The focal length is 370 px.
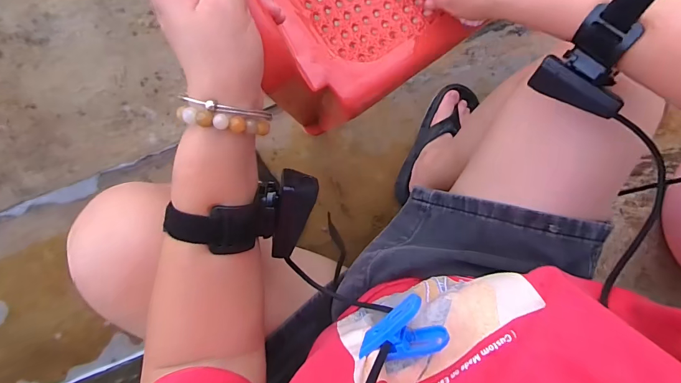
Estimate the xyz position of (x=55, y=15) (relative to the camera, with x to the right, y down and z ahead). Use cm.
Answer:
(-49.9, -30.9, 66.8)

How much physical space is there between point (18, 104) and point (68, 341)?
1.553 feet

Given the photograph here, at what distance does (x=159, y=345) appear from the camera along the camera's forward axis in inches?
10.66

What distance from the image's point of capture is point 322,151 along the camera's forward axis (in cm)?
74.5

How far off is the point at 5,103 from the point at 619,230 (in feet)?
3.61

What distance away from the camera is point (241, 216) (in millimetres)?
265

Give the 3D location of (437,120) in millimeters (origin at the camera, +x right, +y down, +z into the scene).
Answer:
(188, -137, 709)

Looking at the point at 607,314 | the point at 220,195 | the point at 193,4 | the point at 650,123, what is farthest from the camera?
the point at 650,123

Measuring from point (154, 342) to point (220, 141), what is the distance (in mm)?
154

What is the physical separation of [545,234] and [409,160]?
1.275 ft

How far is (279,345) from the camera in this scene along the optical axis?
1.238 ft

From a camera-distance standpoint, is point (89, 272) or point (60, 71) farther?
point (60, 71)

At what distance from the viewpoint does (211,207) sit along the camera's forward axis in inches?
9.85

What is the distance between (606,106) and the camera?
283 mm

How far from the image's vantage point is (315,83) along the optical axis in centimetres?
40.5

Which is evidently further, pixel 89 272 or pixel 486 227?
pixel 486 227

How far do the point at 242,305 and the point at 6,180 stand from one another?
65.6 cm

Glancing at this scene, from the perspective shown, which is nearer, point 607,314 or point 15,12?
point 607,314

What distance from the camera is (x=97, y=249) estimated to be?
0.30 m

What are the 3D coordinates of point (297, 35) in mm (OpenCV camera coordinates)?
(-47, -170, 403)

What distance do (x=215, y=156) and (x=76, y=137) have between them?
1.949ft

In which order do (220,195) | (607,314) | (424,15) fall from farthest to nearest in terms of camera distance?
(424,15) → (220,195) → (607,314)

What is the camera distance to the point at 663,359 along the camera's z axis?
154mm
